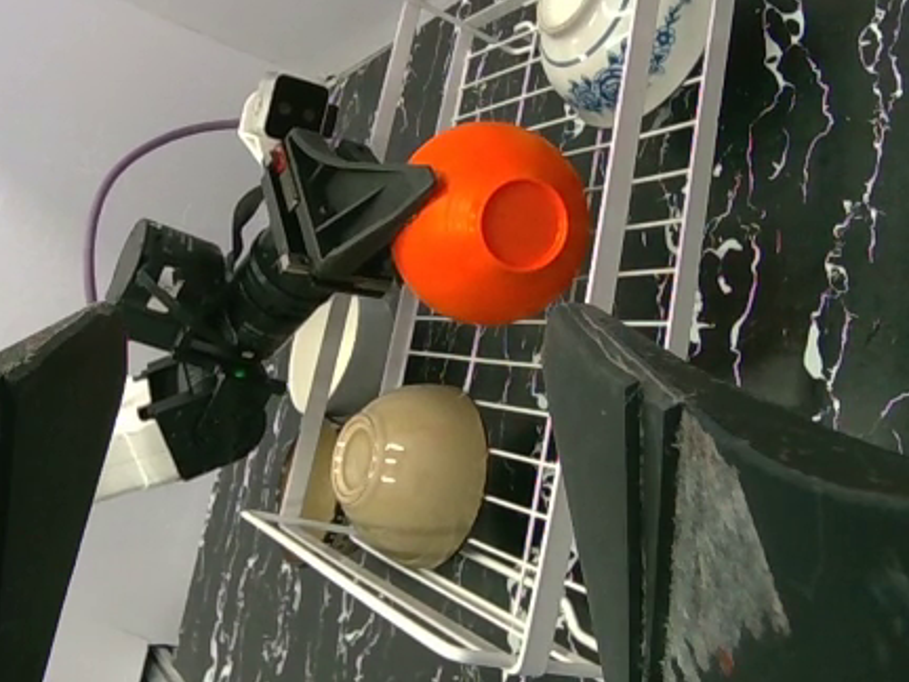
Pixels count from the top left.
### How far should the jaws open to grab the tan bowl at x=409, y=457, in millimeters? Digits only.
92

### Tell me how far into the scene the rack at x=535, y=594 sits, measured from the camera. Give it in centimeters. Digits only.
32.7

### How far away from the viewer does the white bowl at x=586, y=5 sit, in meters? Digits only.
0.436

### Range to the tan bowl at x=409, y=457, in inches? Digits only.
18.7

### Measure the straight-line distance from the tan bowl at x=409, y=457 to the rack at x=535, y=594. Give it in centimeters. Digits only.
15.5

